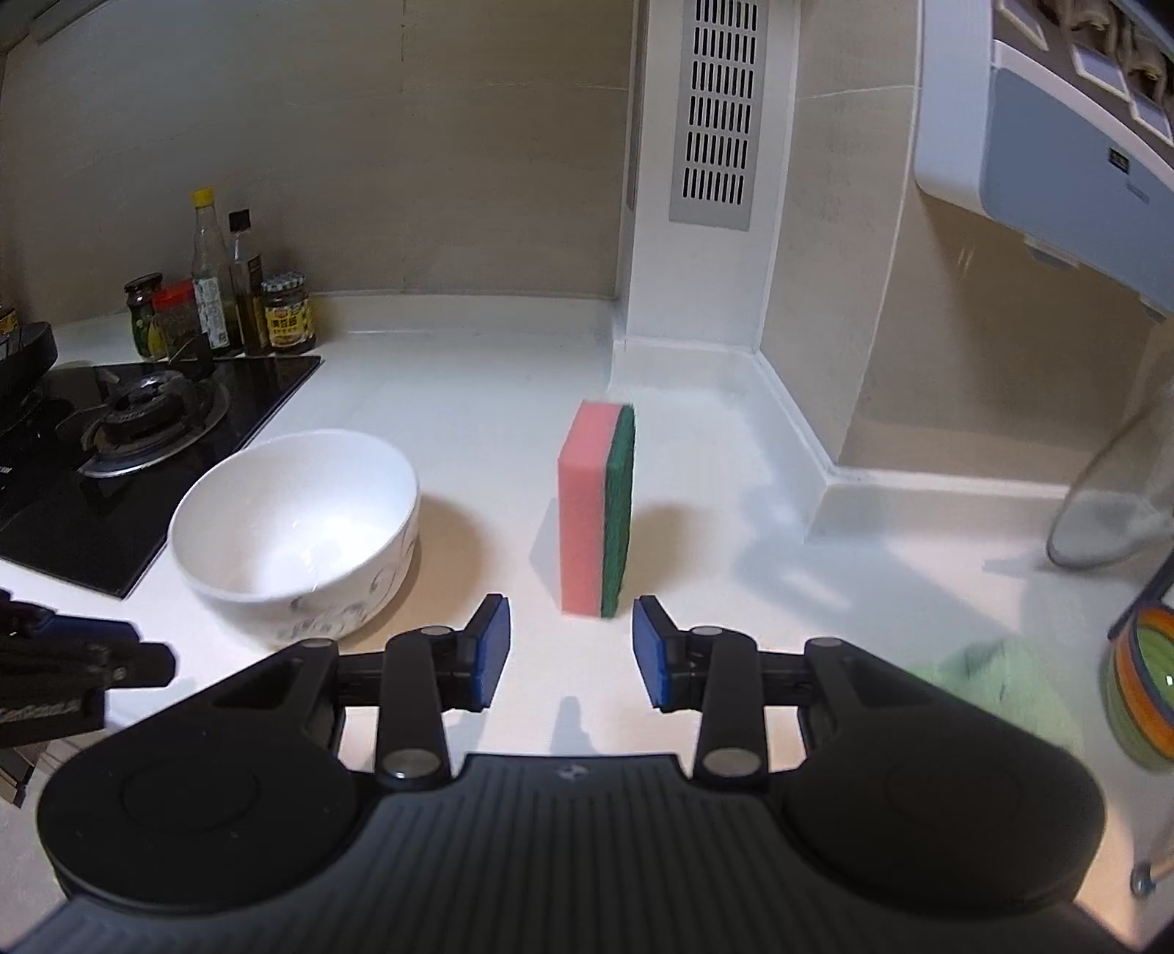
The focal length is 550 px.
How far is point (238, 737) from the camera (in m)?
0.06
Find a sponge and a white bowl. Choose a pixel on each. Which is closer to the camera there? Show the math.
Sponge: at (596, 459), depth ≈ 28.6 cm
White bowl: at (295, 538), depth ≈ 34.6 cm
Compare the depths: 28.6 < 34.6
Closer: sponge
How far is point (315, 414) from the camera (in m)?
0.55
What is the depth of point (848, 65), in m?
0.28
